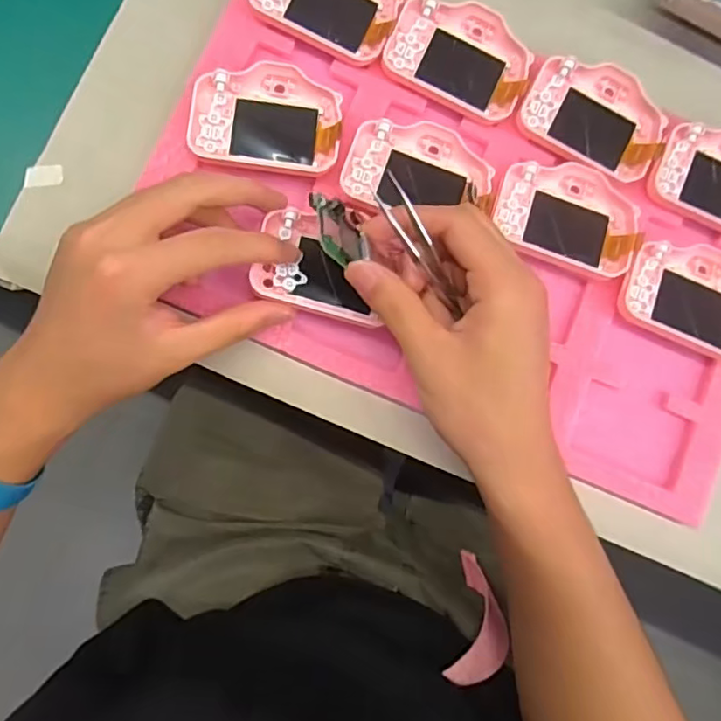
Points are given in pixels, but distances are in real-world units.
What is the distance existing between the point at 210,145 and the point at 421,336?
164 millimetres

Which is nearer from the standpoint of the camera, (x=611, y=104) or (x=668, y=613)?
(x=611, y=104)

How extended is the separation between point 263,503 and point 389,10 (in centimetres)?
35.9

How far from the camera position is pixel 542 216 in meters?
0.36

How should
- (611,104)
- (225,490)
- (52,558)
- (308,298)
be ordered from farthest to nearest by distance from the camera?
(52,558)
(225,490)
(611,104)
(308,298)

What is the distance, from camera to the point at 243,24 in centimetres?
34.7

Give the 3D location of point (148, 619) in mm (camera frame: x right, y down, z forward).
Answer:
(-144, 174, 426)

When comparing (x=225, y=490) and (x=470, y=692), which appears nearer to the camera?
(x=470, y=692)

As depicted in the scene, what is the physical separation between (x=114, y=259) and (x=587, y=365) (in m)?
0.26

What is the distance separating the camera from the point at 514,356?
283mm

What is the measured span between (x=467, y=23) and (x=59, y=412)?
0.32 m

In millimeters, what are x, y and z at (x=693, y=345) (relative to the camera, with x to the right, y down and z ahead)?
(195, -9, 361)

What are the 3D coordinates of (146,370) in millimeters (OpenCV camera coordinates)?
(-107, 4, 305)

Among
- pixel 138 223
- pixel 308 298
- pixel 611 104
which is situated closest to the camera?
pixel 138 223

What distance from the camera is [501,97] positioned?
358mm

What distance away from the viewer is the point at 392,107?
1.173 feet

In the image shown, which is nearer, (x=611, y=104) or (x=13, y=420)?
(x=13, y=420)

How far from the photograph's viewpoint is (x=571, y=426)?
0.36 metres

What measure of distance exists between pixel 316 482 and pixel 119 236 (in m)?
0.28

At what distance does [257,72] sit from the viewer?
336 millimetres

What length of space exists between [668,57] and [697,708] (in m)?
1.24

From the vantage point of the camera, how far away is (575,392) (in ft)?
1.18

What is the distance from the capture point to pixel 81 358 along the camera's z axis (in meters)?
0.30
